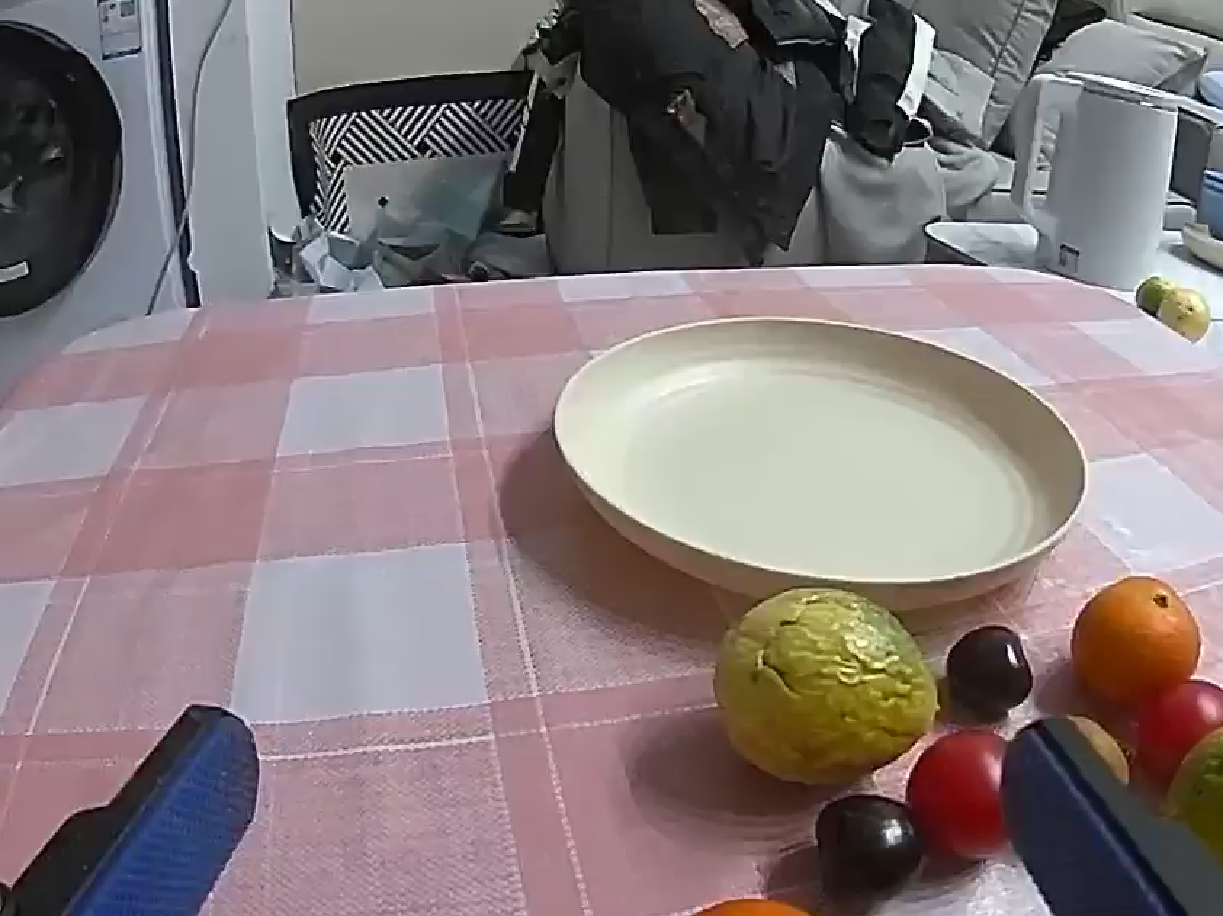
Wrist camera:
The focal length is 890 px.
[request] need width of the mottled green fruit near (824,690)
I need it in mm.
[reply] About 48 millimetres
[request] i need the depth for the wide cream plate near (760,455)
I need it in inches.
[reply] About 14 inches
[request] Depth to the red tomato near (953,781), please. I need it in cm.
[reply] About 18 centimetres
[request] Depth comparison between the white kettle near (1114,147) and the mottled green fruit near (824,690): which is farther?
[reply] The white kettle
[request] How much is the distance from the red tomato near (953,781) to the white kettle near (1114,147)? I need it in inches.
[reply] About 33 inches
